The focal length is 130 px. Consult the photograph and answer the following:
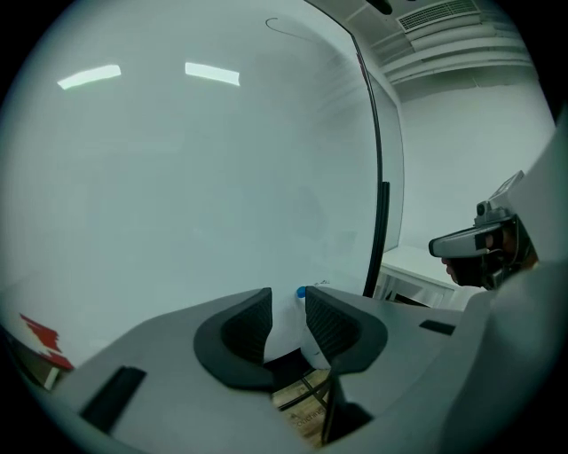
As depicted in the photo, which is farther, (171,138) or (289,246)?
(289,246)

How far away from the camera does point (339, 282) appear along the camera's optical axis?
21.8 cm

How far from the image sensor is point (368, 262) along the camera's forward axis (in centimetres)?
26.8

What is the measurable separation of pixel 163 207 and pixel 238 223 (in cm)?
6.5

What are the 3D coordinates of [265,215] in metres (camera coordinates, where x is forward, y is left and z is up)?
(0.132, 0.020, 0.011)

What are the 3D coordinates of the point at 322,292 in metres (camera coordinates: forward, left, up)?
(0.080, -0.024, -0.043)

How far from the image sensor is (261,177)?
124mm

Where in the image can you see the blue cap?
(302, 292)

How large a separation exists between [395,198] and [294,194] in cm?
132.9

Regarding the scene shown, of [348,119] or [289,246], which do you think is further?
[348,119]

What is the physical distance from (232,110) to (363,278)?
1.192 ft

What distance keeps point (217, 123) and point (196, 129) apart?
1.9cm

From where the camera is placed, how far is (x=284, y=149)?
0.132 m

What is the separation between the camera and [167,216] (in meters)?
0.088

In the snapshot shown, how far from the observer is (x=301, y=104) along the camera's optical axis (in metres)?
0.133

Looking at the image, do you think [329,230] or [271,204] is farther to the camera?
[329,230]

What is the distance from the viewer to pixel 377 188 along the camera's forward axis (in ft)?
0.813

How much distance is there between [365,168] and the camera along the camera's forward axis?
0.216 m
